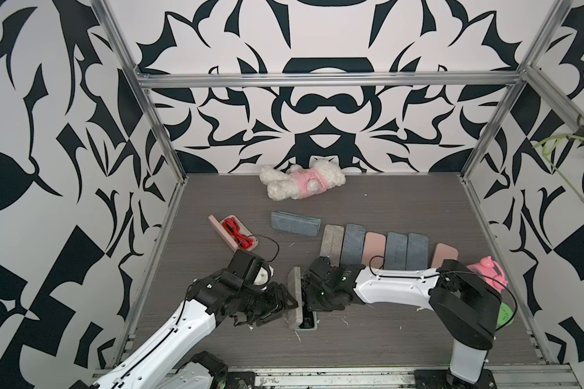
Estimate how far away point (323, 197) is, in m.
1.138
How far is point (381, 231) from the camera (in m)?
1.023
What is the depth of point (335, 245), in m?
0.983
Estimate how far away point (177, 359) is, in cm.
47.7
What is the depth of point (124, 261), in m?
0.911
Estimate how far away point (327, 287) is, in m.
0.692
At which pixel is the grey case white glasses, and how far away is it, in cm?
(354, 233), 101.2 cm
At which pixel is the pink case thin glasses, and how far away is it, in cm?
(374, 242), 99.4 cm
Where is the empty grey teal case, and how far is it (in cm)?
(290, 222), 99.9 cm
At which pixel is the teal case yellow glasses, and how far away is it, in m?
(332, 239), 0.995 m
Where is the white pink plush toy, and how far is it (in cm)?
(294, 184), 107.1 cm
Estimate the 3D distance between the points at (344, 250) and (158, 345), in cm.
61.4
